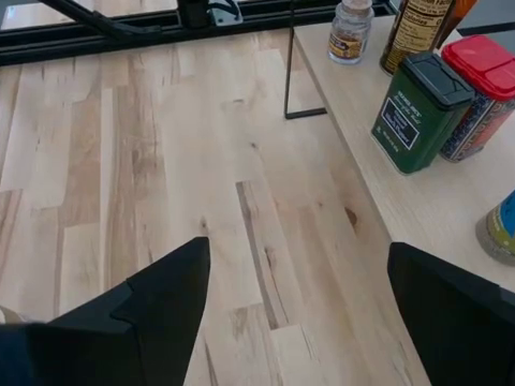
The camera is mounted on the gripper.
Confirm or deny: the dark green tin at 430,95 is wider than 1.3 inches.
Yes
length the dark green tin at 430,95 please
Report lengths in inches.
3.3 inches
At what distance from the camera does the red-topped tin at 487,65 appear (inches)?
10.3 inches
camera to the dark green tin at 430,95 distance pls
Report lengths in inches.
9.7 inches
